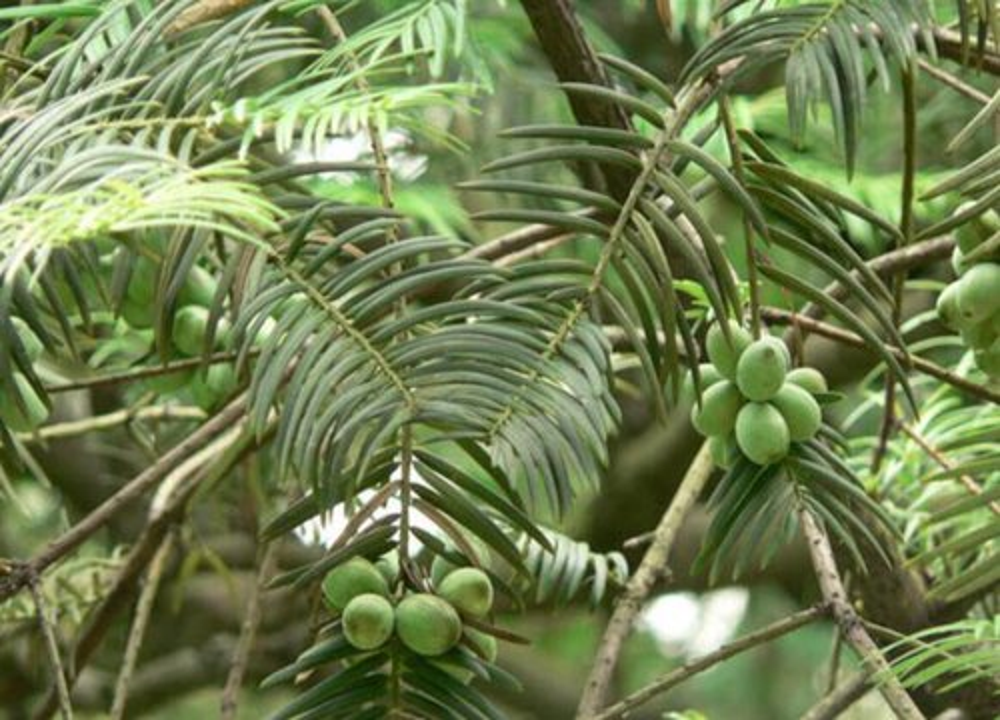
Say whether the unripe seed at (763, 369) is located less than 50 centimeters from the camera that shot this. True or false? -> False
Quick one: depth of the cluster of green fruit at (413, 611)? Answer in centimetres. -> 95.0
Looking at this photo, what's the depth of the green fruit at (429, 625)? Answer in centimetres. -> 94.8
Estimate the camera's range to point (729, 325). Answer in centimetres. -> 97.8
How far back from the lens is point (809, 35)? Answer in centimetres. -> 98.3
How far away from the viewer does point (895, 5) sit? Answer in centimetres. -> 99.2
Camera distance of point (451, 601)? Answer in centimetres. -> 96.7
